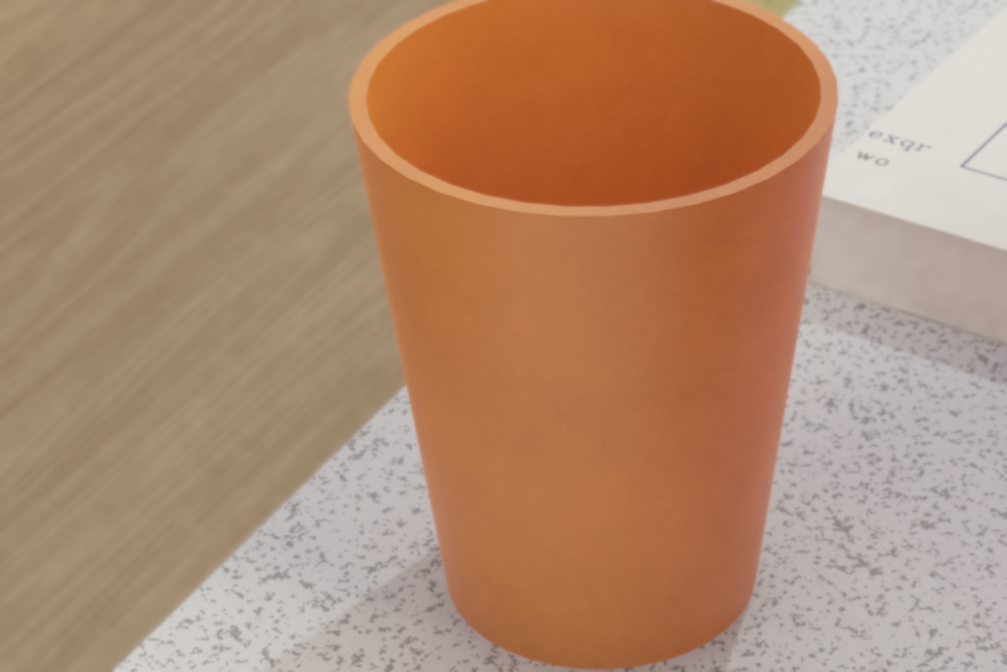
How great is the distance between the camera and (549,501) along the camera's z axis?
21.95 inches

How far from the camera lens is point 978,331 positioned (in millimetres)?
673

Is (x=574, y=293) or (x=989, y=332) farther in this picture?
(x=989, y=332)

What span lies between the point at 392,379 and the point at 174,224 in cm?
17.9

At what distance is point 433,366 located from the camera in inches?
21.80

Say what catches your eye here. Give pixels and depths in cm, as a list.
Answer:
- cup [596, 321]: 52.9 cm

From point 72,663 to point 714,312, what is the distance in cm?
51.4

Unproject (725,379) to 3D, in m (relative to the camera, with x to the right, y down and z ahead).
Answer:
(0.039, 0.008, 0.546)

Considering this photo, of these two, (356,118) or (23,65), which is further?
(23,65)

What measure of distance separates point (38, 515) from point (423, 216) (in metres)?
0.462

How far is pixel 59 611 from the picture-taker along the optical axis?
3.250 feet

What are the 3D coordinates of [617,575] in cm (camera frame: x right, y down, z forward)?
(2.1, 4.3, 56.8)

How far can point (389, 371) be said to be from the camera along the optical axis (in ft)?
3.768

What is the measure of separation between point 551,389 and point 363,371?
1.947 ft

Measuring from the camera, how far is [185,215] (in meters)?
0.997

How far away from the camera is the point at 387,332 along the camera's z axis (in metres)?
1.139

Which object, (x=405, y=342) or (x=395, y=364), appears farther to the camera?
(x=395, y=364)

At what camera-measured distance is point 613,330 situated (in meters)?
0.530
